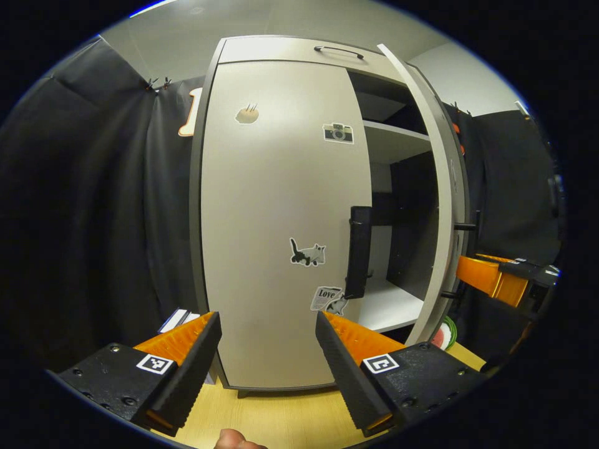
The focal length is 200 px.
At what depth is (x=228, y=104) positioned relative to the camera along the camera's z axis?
23.1cm

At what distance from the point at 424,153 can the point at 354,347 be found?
0.500 m

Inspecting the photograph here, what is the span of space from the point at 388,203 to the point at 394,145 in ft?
0.751

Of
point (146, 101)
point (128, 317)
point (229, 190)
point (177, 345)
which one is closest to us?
point (177, 345)

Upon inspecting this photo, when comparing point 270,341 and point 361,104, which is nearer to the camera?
point 270,341

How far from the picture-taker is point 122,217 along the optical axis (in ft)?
1.288

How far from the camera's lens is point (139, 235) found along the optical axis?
45.6 centimetres

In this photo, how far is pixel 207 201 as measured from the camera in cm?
23.8

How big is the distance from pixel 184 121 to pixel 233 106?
431 millimetres

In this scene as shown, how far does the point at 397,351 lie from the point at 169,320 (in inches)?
19.95

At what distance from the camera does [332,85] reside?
0.837 feet

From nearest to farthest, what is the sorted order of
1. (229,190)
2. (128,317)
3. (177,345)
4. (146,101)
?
(177,345) → (229,190) → (128,317) → (146,101)

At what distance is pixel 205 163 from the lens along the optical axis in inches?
9.13

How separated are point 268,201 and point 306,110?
167 mm

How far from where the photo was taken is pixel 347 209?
27.2 cm

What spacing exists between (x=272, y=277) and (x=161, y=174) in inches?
20.66

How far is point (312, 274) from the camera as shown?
0.898 feet

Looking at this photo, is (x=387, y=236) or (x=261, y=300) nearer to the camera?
(x=261, y=300)

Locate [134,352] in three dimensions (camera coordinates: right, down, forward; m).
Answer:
(-0.074, 0.070, 0.049)

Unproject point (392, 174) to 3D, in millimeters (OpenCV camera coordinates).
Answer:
(292, -171, 552)

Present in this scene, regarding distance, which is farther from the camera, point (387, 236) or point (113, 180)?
point (387, 236)

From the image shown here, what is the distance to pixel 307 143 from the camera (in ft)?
0.840

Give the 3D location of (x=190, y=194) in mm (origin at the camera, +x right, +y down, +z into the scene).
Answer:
(-139, -46, 228)
